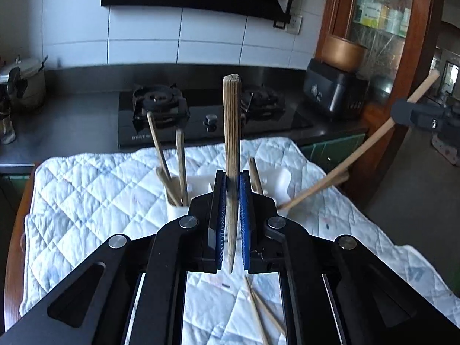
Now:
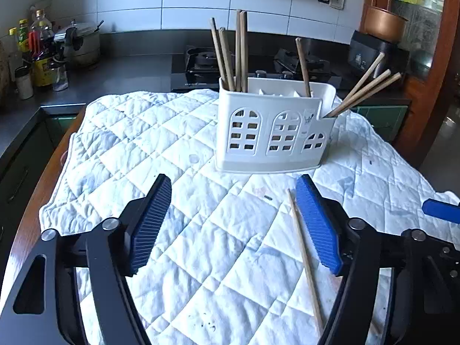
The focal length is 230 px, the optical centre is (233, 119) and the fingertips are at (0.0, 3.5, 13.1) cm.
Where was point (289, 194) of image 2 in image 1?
[245, 279]
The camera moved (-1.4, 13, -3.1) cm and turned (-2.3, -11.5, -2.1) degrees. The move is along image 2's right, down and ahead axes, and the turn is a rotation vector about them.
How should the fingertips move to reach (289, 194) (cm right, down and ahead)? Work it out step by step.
Same point in image 1: (245, 279)
Lens distortion: too large to triangulate
Depth by eye ≈ 33.4 cm
Right of the camera ≈ 8.5 cm
Down from the camera ≈ 11.6 cm
Offset = (right, down, depth) − fingertips = (8.5, 11.6, 33.4) − (0.0, 3.5, 13.1) = (8.5, 8.1, 20.3) cm
Would the fingertips close on that exact spot? no
